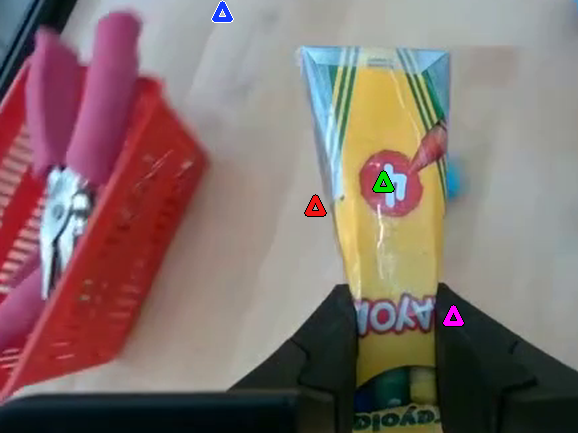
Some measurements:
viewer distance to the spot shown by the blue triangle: 11.3 in.
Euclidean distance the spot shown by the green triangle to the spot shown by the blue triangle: 9.5 in.
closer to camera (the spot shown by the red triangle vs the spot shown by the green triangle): The spot shown by the green triangle.
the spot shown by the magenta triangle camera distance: 3.2 in.
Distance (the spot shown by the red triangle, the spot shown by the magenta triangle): 5.2 in.
